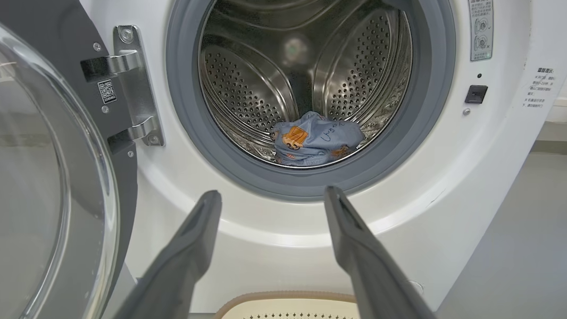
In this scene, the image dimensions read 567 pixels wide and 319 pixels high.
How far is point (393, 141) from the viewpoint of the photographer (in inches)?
13.95

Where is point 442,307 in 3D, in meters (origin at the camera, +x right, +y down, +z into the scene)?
(0.332, 0.309, 0.553)

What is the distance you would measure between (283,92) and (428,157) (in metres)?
0.385

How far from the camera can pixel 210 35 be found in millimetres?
568

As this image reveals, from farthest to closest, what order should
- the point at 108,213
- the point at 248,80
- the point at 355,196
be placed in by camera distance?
the point at 248,80, the point at 355,196, the point at 108,213

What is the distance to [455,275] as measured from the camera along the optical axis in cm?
46.3

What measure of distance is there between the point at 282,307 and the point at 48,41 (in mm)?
452

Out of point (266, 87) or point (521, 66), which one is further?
point (266, 87)

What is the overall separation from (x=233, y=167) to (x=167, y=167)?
8.8cm

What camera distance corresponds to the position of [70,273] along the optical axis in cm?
19.6

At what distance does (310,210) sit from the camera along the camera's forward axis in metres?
0.399

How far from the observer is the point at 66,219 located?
0.207 meters

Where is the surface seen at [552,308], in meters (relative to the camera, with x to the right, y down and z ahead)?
(0.583, 0.323, 0.550)

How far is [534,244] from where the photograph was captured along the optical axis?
703 mm

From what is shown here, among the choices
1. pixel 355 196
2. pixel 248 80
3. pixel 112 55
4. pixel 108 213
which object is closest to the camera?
pixel 108 213

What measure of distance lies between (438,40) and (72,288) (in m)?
0.400

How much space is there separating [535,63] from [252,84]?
0.516 meters

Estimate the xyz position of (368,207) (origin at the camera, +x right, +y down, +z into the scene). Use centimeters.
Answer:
(12.6, 7.1, 39.6)

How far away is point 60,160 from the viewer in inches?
7.70

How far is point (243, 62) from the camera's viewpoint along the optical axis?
611 millimetres

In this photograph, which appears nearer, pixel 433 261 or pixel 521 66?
pixel 521 66

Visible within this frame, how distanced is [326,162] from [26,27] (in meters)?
0.380

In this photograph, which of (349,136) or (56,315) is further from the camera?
(349,136)
